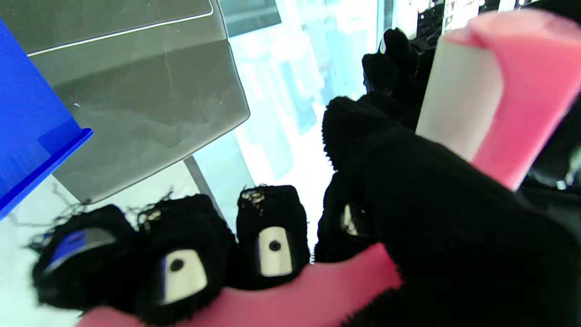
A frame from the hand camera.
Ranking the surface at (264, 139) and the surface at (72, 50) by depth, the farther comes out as the surface at (264, 139).
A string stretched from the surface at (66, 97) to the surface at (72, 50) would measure 0.07 meters.
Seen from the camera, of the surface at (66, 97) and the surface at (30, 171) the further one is the surface at (66, 97).
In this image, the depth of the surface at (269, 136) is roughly 0.60 meters.
